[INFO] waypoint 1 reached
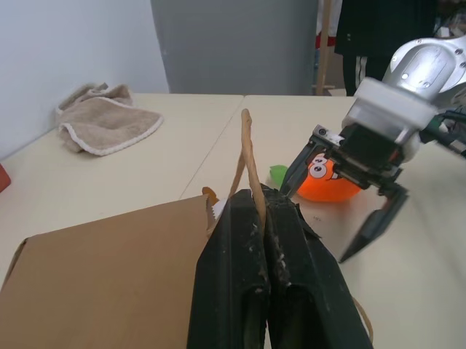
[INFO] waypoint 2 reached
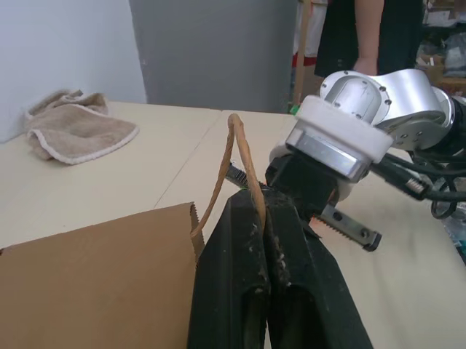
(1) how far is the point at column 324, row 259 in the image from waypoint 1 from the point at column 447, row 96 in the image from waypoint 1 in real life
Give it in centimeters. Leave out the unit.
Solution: 22.1
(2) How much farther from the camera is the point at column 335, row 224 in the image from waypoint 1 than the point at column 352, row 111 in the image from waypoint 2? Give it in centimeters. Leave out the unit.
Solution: 13.3
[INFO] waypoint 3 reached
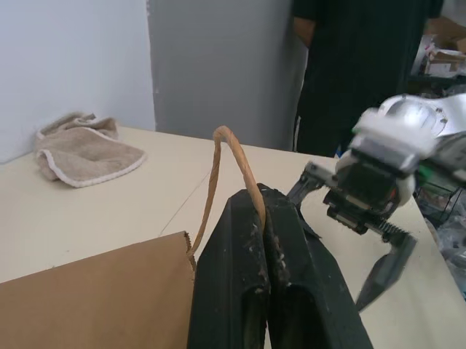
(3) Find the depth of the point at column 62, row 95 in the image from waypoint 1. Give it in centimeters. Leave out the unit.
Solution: 63.0
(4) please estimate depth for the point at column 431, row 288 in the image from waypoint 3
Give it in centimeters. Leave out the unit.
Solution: 33.4
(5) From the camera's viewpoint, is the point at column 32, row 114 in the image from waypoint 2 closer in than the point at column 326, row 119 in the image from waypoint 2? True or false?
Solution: False.
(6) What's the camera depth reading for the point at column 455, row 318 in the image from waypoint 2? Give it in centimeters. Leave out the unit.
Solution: 26.6
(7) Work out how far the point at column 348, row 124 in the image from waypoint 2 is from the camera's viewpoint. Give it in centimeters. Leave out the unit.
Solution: 15.5
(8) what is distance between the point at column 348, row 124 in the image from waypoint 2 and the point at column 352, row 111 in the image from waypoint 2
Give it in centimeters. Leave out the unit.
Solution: 5.1
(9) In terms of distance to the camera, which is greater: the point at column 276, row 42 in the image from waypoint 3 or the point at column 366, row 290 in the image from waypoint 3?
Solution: point at column 276, row 42 in the image from waypoint 3
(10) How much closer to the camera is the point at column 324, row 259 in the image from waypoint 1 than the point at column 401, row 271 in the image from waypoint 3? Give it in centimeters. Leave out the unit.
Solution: 13.7
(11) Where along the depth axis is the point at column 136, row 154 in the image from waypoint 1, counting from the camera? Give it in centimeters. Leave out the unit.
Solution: 50.9
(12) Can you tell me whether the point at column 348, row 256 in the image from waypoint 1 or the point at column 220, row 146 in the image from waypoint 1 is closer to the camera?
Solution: point at column 348, row 256 in the image from waypoint 1
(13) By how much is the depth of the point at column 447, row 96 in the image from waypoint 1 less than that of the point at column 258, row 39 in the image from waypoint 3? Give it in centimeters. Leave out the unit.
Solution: 66.8
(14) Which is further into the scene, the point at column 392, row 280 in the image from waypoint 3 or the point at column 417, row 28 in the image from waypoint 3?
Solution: point at column 417, row 28 in the image from waypoint 3
